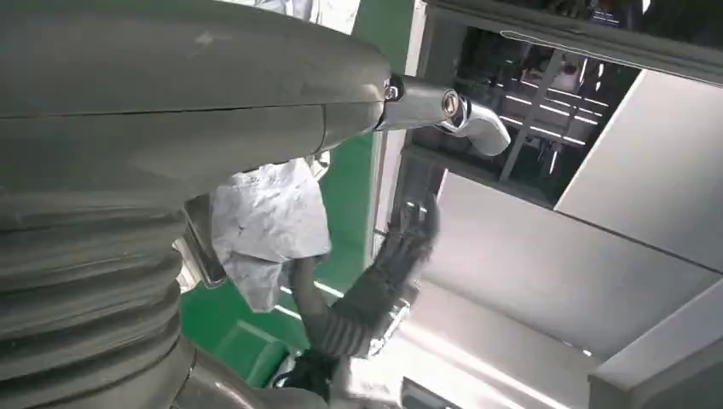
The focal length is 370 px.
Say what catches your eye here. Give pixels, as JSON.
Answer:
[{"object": "parcel", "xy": [268, 225]}]

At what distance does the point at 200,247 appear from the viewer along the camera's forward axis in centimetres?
35.4
